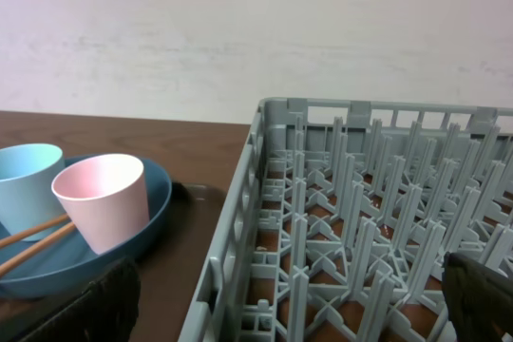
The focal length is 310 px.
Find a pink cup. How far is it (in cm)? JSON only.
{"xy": [98, 208], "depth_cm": 25.9}
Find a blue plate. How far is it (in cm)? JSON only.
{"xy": [47, 278], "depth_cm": 23.4}
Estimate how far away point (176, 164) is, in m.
0.475
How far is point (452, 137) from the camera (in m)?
0.399
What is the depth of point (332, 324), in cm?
25.4
